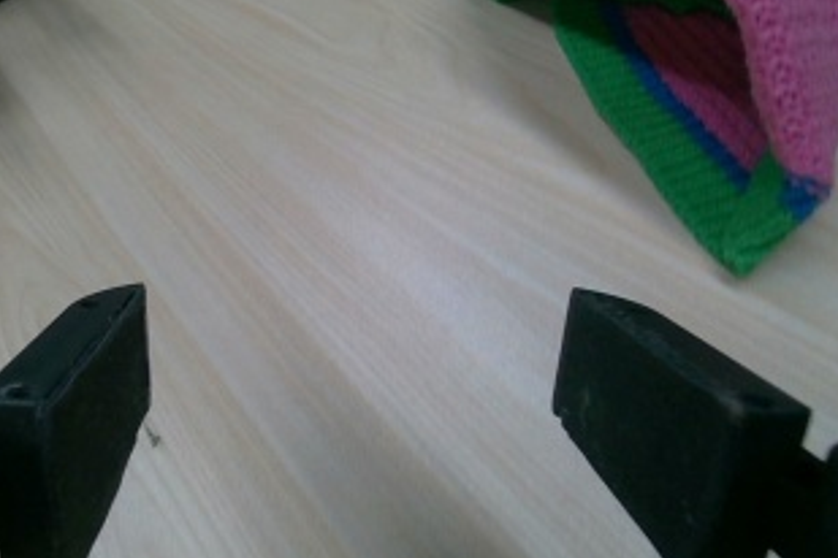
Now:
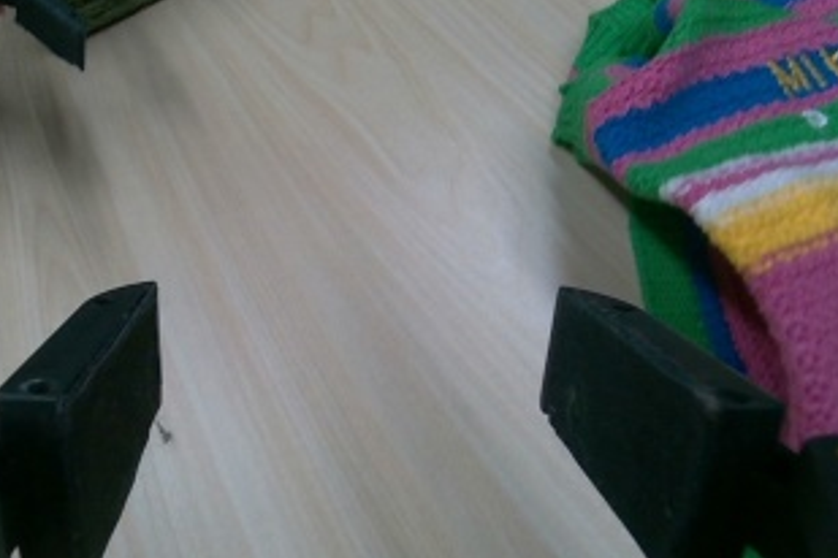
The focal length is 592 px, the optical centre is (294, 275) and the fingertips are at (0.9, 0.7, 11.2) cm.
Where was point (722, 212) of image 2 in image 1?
out of view
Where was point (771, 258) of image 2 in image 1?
out of view
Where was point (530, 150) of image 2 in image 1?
[450, 2]
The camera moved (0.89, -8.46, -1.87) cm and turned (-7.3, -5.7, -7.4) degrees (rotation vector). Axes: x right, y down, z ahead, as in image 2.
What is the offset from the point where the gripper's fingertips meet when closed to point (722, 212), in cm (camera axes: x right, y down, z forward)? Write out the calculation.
Match in image 1: out of view, so can't triangulate
Depth by eye ≈ 14.8 cm
Right of the camera = (x - centre x) * depth / focal length = (722 - 294) * 14.8 / 592 = 10.7 cm
Down from the camera = (y - centre y) * depth / focal length = (212 - 275) * 14.8 / 592 = -1.6 cm
Offset = (right, down, depth) - fingertips = (10.7, -1.6, 14.8) - (0.9, 0.7, 11.2) = (9.8, -2.3, 3.6) cm
Between the fingers? no
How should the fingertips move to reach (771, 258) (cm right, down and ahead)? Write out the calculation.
Match in image 1: out of view, so can't triangulate
Depth by eye ≈ 14.2 cm
Right of the camera ≈ 11.6 cm
Down from the camera ≈ -0.4 cm
Offset = (right, down, depth) - fingertips = (11.6, -0.4, 14.2) - (0.9, 0.7, 11.2) = (10.7, -1.1, 3.0) cm
Between the fingers? no
